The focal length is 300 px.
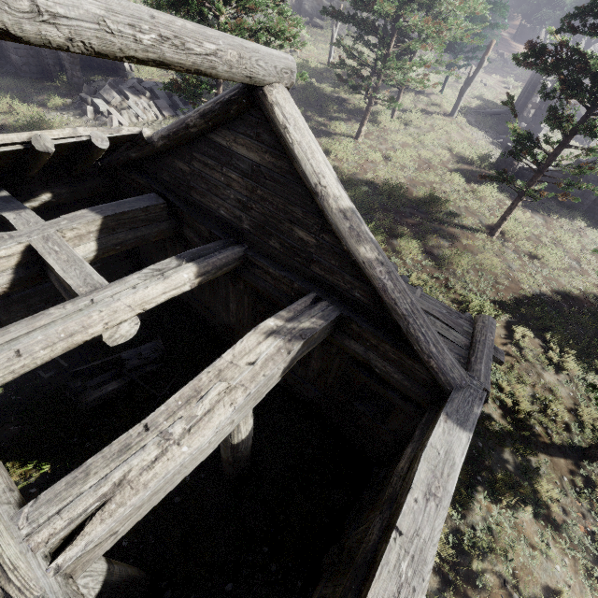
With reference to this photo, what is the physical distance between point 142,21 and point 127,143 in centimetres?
407

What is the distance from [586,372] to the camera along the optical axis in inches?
404

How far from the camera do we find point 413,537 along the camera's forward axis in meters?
2.67

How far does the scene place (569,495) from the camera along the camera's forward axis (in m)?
7.47

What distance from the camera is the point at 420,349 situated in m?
4.12

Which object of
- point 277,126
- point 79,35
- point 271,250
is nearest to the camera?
point 79,35

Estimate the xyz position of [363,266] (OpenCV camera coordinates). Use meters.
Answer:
(0.90, -0.45, 4.13)

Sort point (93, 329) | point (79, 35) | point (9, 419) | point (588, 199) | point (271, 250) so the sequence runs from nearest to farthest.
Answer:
1. point (79, 35)
2. point (93, 329)
3. point (271, 250)
4. point (9, 419)
5. point (588, 199)

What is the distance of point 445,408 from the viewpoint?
3.76 metres

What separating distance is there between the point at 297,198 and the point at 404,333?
2.52 metres

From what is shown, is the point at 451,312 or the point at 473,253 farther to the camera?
the point at 473,253

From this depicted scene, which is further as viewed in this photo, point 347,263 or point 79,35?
point 347,263

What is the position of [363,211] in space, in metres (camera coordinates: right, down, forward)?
(3.09, -4.16, 14.23)

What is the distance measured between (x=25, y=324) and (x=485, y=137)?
98.3ft

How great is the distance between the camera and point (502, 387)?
360 inches

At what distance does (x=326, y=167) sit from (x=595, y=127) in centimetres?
1131

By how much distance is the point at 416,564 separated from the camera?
2.54 metres

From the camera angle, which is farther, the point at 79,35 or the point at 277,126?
the point at 277,126

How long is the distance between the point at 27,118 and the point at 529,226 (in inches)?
1082

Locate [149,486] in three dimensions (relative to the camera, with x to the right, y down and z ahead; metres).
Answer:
(-1.33, 1.66, 2.64)

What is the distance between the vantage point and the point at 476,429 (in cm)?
801

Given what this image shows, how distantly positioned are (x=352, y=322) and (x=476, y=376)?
193 cm

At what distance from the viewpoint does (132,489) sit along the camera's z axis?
2615 mm
